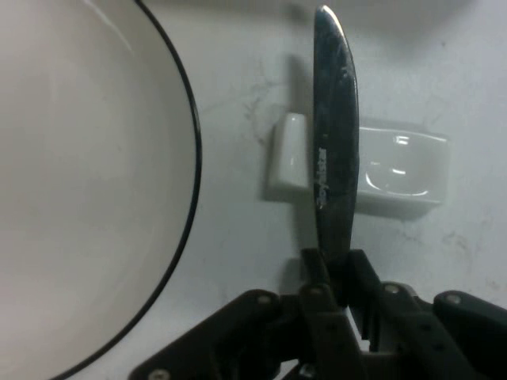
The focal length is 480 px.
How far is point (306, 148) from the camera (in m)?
0.20
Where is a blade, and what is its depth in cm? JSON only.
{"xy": [335, 83], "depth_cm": 17.6}
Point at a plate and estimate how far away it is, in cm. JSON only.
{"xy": [101, 140], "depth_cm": 20.2}
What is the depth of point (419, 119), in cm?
21.4
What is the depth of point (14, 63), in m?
0.20
